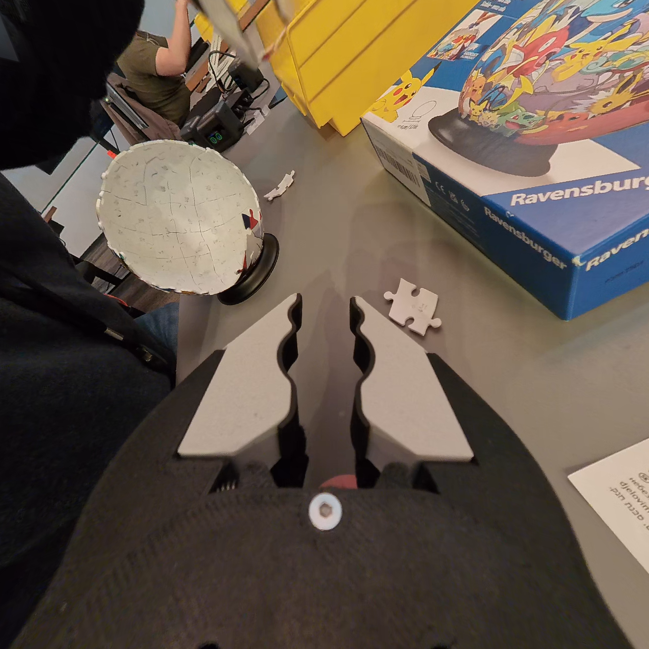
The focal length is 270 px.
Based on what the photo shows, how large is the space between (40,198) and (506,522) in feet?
16.728

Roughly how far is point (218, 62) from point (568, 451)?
159.1 centimetres

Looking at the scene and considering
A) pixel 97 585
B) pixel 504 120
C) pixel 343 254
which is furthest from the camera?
pixel 343 254

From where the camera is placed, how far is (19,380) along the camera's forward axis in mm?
177

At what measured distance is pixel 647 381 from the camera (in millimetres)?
102

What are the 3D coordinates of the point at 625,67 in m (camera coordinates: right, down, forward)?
(0.117, -0.100, 0.106)

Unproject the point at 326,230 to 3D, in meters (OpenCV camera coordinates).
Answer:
(0.001, -0.087, 0.250)

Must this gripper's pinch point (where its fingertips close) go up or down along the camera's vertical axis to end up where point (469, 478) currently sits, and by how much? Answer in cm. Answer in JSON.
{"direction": "down", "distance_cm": 4.8}

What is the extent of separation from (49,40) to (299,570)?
1.585 ft

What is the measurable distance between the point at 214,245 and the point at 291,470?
253 millimetres

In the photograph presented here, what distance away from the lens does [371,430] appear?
0.226 feet

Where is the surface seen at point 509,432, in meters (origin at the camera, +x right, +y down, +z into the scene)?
(0.047, 0.027, 0.068)

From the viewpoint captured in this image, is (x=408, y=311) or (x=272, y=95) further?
(x=272, y=95)

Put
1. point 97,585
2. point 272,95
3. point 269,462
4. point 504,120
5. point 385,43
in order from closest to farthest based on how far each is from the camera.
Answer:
point 97,585
point 269,462
point 504,120
point 385,43
point 272,95

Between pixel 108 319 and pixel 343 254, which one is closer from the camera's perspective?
pixel 343 254

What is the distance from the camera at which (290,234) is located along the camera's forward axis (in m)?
0.280

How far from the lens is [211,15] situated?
0.257 metres

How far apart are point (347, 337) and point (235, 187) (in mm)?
201

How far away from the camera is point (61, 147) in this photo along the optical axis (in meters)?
0.347

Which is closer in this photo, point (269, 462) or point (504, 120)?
point (269, 462)

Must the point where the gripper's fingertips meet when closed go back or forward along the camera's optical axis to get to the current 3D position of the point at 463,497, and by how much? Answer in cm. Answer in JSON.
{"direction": "back", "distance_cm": 9.7}

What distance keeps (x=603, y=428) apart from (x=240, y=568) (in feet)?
0.435

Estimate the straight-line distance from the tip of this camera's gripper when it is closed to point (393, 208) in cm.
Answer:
11.2

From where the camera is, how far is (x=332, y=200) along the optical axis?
266 millimetres

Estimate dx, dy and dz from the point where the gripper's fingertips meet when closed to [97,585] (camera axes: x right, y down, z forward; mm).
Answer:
(-35, 54, -112)

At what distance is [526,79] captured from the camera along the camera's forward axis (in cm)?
13.1

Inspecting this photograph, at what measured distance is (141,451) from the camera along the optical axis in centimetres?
6.3
